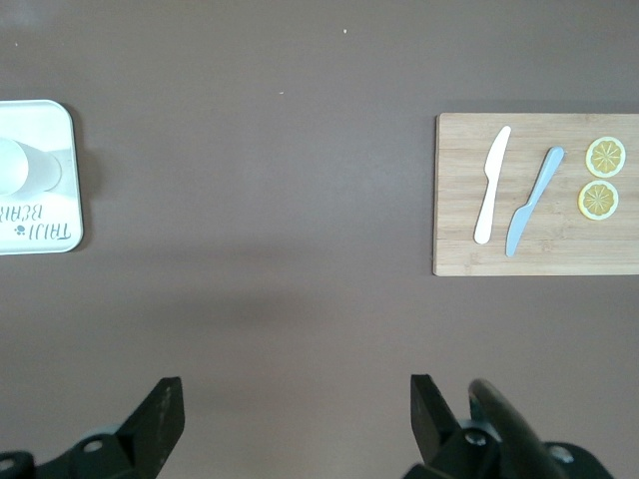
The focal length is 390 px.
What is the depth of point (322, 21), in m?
0.549
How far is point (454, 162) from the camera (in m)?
0.560
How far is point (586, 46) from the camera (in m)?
0.558
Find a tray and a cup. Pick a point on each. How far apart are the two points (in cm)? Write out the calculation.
Tray: pixel (41, 226), depth ~ 56.8 cm
Cup: pixel (20, 164), depth ~ 51.2 cm
Offset in the image plane ~ 8.2 cm
Depth offset = 56.8 - 51.2 = 5.6 cm
Total distance = sqrt(offset in the image plane**2 + depth offset**2) = sqrt(8.2**2 + 5.6**2) = 9.9 cm
